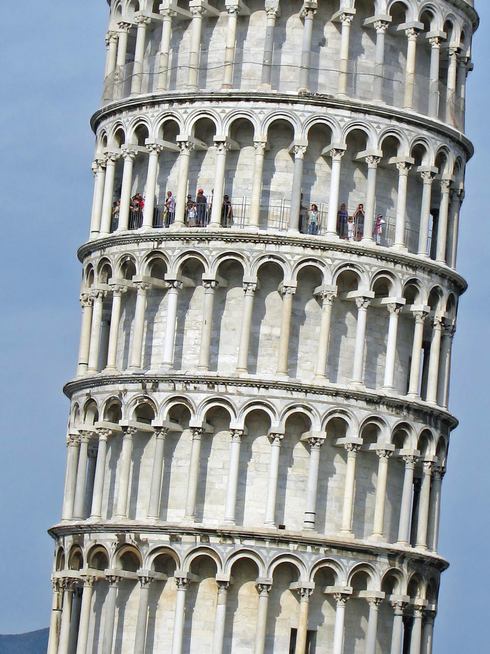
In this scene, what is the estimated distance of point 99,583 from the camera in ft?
196

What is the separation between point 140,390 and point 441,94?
12.3m

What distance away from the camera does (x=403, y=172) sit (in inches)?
2390

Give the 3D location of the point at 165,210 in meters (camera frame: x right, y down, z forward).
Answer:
(-2.18, -3.20, 60.57)

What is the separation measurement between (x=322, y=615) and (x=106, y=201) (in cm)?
1315

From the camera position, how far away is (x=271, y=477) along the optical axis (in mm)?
58171

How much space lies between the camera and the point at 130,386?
59.6 m

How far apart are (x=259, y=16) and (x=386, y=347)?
9.89 metres

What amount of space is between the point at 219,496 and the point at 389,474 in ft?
16.1

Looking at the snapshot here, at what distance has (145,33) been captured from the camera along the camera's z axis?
62282 mm

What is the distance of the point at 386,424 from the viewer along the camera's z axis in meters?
59.6

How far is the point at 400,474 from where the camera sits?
199 ft

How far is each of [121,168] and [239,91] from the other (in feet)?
14.1

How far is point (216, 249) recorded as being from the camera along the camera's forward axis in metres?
59.2

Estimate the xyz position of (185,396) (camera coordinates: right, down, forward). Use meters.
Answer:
(-1.59, 1.85, 58.80)

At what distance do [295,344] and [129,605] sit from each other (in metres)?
8.23

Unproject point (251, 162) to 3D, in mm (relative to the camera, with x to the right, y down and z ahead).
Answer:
(183, -4459, 59714)

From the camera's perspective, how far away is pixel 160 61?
61.4 m
